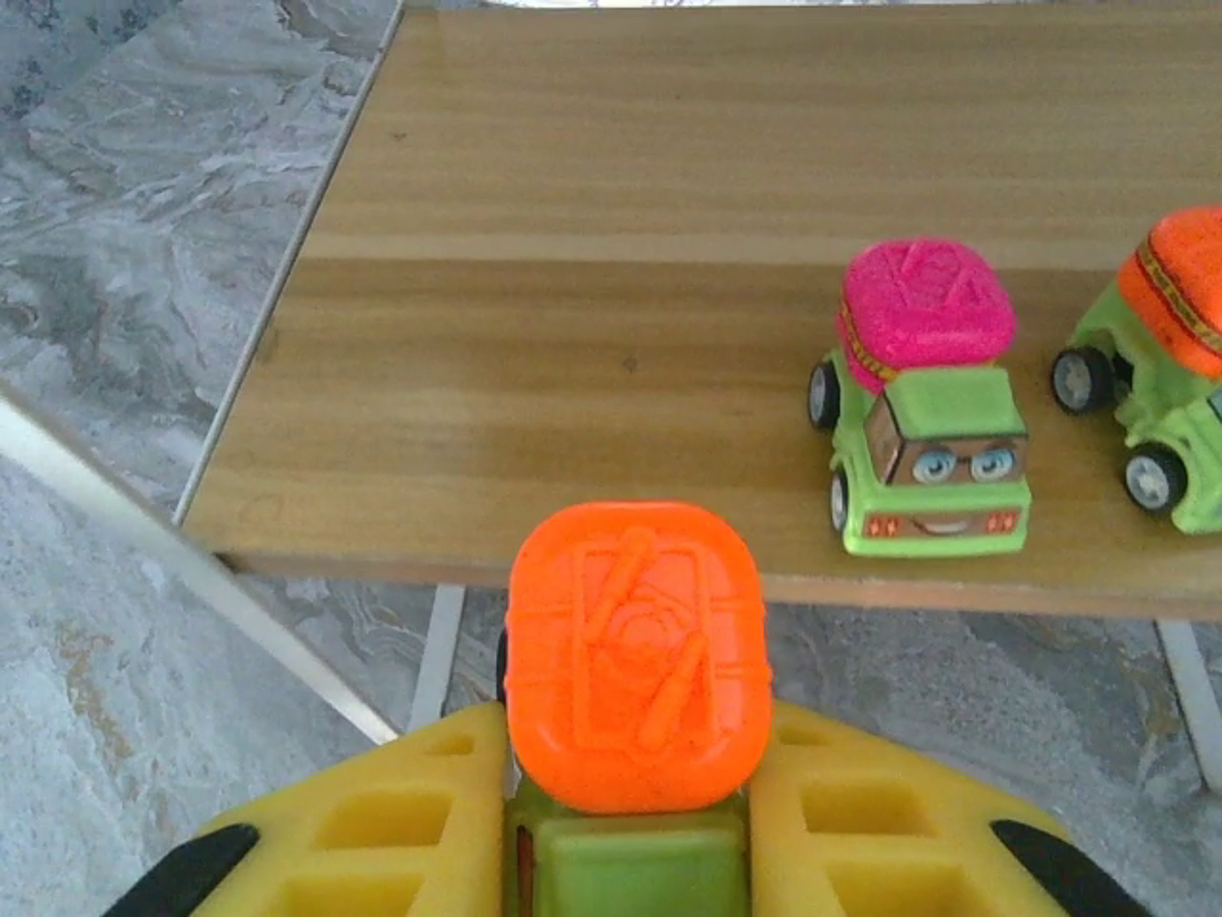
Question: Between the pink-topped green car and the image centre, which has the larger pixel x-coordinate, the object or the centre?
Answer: the object

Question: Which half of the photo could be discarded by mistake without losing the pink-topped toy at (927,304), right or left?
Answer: left

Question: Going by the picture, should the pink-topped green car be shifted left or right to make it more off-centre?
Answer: right

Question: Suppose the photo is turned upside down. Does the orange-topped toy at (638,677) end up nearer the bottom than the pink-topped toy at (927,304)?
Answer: no

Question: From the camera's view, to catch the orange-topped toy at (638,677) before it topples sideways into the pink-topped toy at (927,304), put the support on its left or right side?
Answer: right

